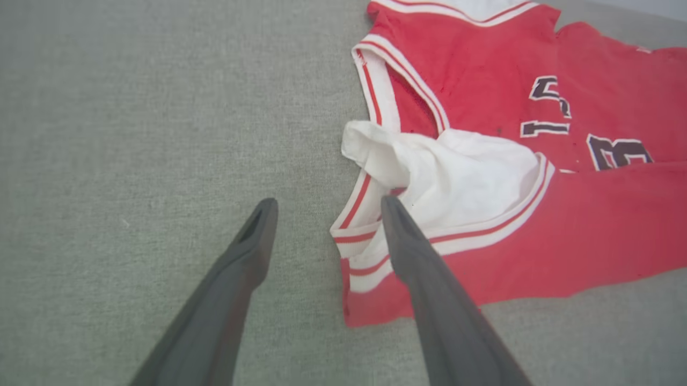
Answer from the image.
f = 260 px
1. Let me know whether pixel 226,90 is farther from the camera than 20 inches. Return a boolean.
False
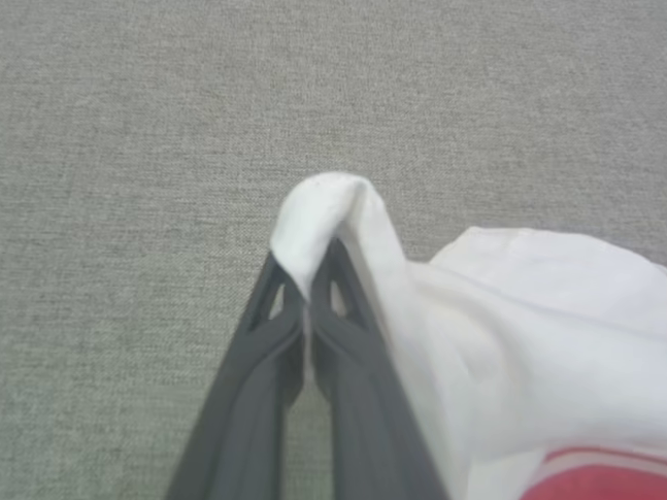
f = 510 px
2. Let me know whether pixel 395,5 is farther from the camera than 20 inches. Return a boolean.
False
